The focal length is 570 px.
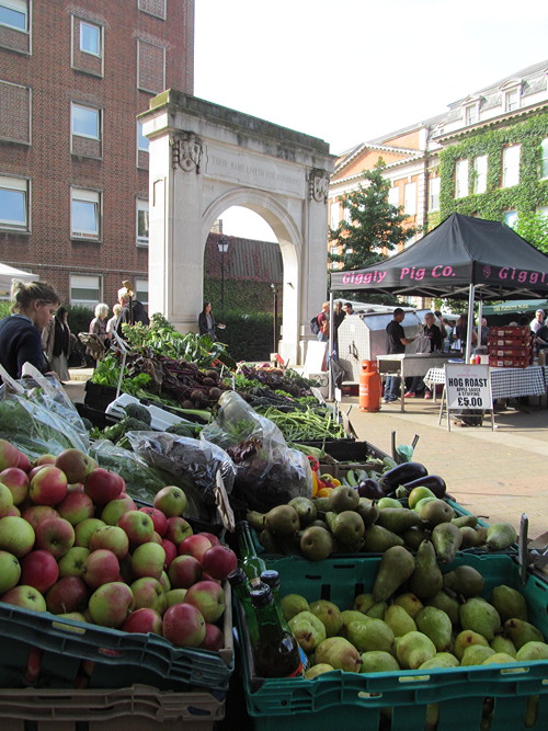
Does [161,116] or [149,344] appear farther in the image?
[161,116]

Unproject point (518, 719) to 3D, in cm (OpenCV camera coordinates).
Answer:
(80, 116, 187)

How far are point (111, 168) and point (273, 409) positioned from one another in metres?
26.6

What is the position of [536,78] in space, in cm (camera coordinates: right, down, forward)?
(1792, -1960, 3894)

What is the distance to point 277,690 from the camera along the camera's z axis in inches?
66.8

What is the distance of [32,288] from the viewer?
179 inches

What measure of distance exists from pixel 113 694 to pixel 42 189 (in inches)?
1105

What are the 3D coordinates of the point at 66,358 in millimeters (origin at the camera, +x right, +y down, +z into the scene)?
(-4199, -133, 11531)

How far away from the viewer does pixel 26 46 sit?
84.9 feet

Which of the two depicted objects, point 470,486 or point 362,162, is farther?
point 362,162

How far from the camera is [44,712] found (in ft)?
5.38

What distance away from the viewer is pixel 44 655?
1.64 m

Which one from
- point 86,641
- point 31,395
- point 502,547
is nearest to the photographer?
point 86,641

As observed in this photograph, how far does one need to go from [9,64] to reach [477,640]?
1184 inches

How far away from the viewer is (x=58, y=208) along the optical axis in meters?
26.7

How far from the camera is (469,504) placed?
17.8 ft

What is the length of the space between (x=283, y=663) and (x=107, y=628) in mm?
552

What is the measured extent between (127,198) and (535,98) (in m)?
28.4

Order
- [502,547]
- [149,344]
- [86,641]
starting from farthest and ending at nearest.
[149,344] → [502,547] → [86,641]

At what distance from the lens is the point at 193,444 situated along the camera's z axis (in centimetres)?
301

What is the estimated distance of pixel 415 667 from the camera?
206 centimetres

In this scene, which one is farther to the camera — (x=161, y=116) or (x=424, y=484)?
(x=161, y=116)

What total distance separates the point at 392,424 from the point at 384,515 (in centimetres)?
740
